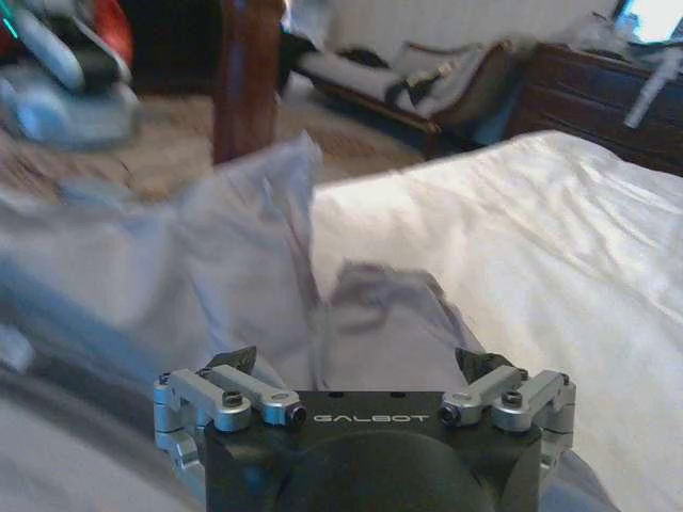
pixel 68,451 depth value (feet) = 0.7
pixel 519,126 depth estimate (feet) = 9.0
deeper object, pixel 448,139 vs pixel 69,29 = pixel 448,139
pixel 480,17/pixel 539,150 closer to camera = pixel 539,150
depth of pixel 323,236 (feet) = 1.5
